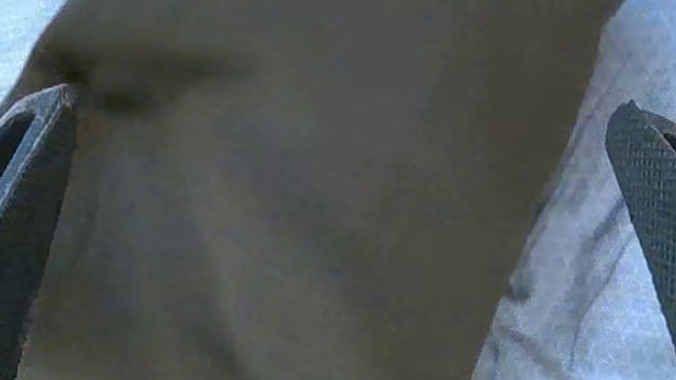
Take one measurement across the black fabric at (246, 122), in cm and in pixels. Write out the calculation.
Physical span: about 20.7 cm
Edges: (41, 40), (527, 234)
Span in the image = sqrt((527 - 41)^2 + (234 - 40)^2) = 523 px
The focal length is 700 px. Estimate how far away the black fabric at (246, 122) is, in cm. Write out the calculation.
Depth = focal length * physical span / span in the image = 700 * 20.7 / 523 = 27.7 cm
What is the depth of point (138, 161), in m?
0.28
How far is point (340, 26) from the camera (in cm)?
26.6
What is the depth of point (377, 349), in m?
0.27
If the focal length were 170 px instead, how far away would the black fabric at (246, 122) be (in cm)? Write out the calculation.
Depth = focal length * physical span / span in the image = 170 * 20.7 / 523 = 6.7 cm
